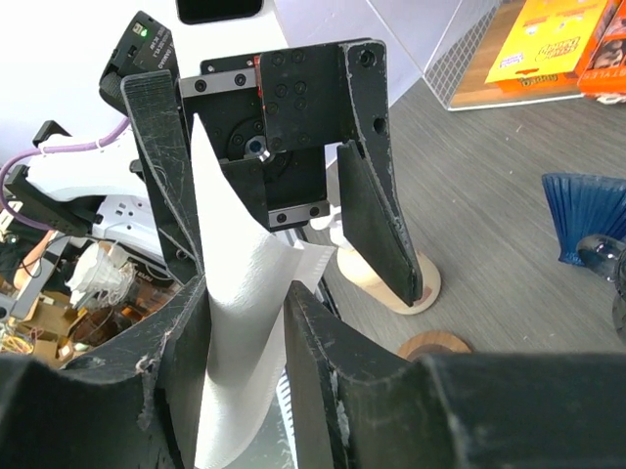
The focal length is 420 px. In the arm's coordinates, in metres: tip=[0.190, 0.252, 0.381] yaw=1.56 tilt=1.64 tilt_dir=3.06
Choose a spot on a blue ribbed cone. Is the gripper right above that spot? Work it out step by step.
Blue ribbed cone: at (599, 205)
Where the gripper would land: below the image
Error right in the image ≈ 0.130 m
Error up in the image ≈ 0.185 m
Image right, in the arm's axes = (cos(yaw), sin(yaw)) = (cos(1.56), sin(1.56)) = (0.011, 1.000)
Image up, in the arm's axes = (-sin(yaw), cos(yaw)) = (-1.000, 0.011)
Move = error right × image right + error up × image up = 0.130 × (0.011, 1.000) + 0.185 × (-1.000, 0.011) = (-0.184, 0.132) m
Target = tip + move = (0.190, 0.252) + (-0.184, 0.132) = (0.006, 0.384) m
Length of the move = √((-0.184)² + 0.132²) = 0.226 m
Lined up (within 0.02 m)? 0.226 ≥ 0.02, so no
